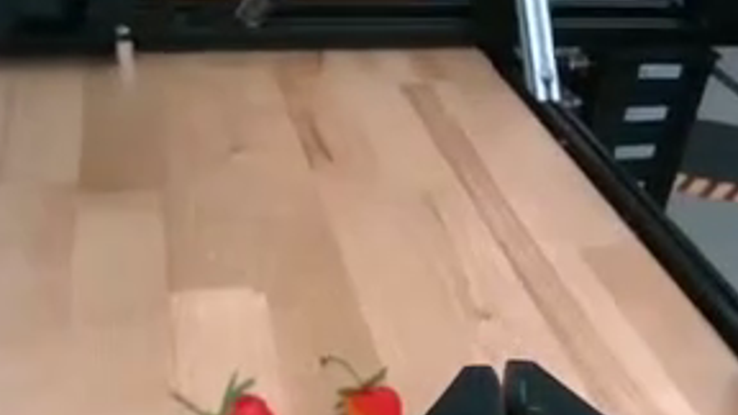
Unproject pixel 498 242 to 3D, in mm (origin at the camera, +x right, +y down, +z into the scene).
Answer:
(79, 21, 499)

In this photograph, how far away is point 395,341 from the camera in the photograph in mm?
417

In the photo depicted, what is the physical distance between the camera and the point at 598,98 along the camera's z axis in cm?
80.3

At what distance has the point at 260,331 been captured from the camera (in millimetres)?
415

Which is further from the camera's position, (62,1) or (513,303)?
(62,1)

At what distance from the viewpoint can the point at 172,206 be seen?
50.3 centimetres

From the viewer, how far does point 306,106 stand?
0.631 m

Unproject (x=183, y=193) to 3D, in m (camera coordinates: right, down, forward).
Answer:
(-0.113, -0.008, 0.518)

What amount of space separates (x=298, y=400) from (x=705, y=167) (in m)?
2.366

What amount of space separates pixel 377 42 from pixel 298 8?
2.94 inches

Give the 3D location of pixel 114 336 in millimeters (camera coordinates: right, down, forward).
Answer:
(-123, 63, 404)

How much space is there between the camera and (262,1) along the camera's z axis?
2.277ft

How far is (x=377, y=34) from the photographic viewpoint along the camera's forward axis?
72.8 centimetres

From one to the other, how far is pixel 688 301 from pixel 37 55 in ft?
1.677

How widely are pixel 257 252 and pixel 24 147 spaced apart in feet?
0.610

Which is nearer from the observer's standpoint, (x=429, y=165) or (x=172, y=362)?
(x=172, y=362)

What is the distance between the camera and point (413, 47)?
741mm

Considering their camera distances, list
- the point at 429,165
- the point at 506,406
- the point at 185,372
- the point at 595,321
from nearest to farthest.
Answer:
the point at 506,406 < the point at 185,372 < the point at 595,321 < the point at 429,165

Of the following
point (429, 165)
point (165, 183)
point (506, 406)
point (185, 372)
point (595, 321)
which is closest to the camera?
point (506, 406)

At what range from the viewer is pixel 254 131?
59.0cm

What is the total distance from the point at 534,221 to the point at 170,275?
225mm

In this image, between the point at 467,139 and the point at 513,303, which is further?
the point at 467,139

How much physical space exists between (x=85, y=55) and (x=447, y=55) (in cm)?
29.9
